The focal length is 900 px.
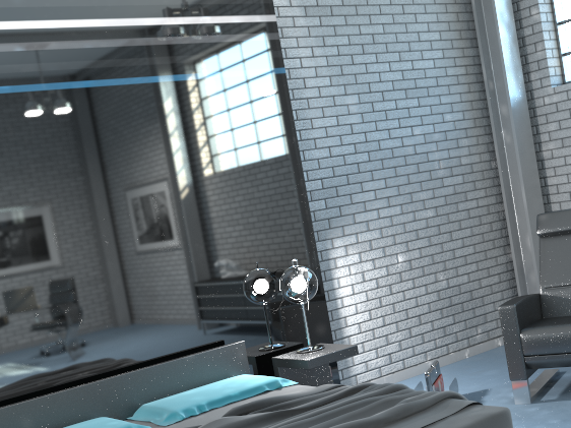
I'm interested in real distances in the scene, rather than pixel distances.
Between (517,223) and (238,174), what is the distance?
270 cm

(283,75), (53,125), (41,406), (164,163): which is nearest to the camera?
(41,406)

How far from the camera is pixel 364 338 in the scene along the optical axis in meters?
6.53

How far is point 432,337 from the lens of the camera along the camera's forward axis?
690 centimetres

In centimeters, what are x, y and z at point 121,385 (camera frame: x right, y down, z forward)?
(-94, 98, 514)

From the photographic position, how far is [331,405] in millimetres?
4154

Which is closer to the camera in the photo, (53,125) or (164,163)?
(53,125)

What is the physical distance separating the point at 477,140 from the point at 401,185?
927mm

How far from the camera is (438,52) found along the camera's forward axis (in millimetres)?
7200

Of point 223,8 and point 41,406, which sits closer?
point 41,406

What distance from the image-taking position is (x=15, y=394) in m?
4.96

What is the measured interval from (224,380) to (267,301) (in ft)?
2.46

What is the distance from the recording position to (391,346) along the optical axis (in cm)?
667

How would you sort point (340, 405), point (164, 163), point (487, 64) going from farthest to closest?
1. point (487, 64)
2. point (164, 163)
3. point (340, 405)

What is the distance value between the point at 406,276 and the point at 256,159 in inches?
63.9

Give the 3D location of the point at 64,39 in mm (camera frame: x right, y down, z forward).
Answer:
(-1268, -1001, 5315)

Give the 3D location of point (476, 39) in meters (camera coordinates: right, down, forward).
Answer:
(1.57, -1.44, 7.46)

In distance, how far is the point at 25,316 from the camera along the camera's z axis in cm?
503

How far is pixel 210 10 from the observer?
19.3 ft

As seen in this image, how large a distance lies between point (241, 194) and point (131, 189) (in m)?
0.76

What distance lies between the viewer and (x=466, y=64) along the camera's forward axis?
24.2ft

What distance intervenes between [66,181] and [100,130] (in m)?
0.37
